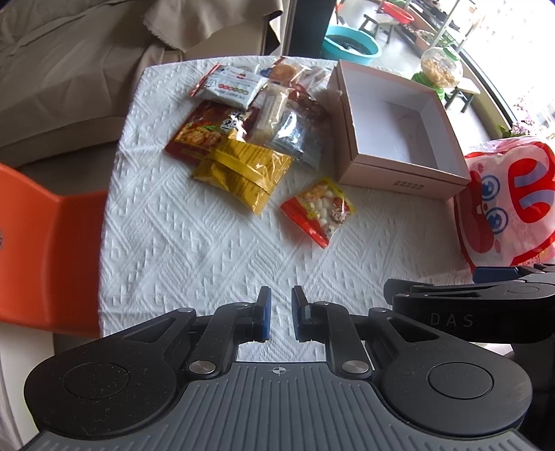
[request] Camera-to-spot at (270, 247) range? Round it. Answer in a sentence.
[reply] The spot at (270, 247) sits about 30 cm away.
[request] Camera-to-spot at (107, 119) range? Round it. Answer in a sentence.
[reply] The spot at (107, 119) sits about 71 cm away.
[request] Camera-to-spot at (319, 290) range? Round it. Answer in a sentence.
[reply] The spot at (319, 290) sits about 29 cm away.
[request] Camera-to-spot at (223, 21) range? Round it. Answer in a sentence.
[reply] The spot at (223, 21) sits about 48 cm away.
[request] Camera-to-spot at (282, 193) range? Round it. Answer in a sentence.
[reply] The spot at (282, 193) sits about 32 cm away.
